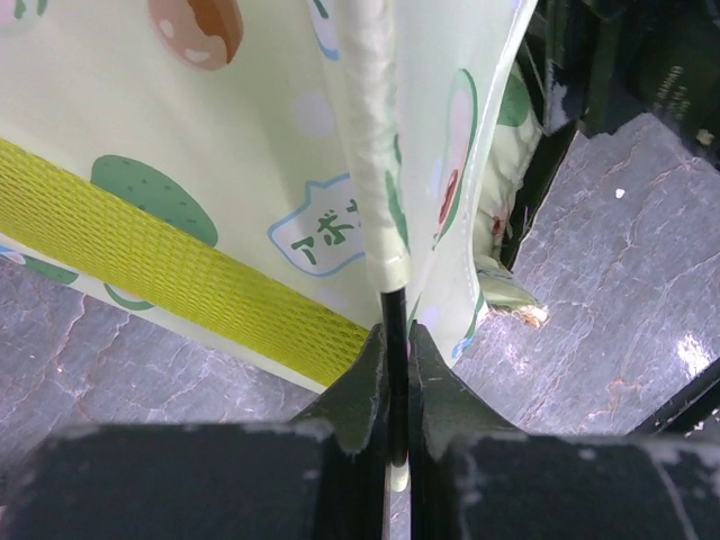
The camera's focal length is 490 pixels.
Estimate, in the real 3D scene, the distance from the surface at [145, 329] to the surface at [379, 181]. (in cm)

21.6 cm

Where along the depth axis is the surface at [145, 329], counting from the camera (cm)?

27.9 cm

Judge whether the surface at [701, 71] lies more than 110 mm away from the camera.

yes

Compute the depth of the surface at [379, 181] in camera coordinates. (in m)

0.108 m

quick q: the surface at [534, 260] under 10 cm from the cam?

no

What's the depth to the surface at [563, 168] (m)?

0.302 m

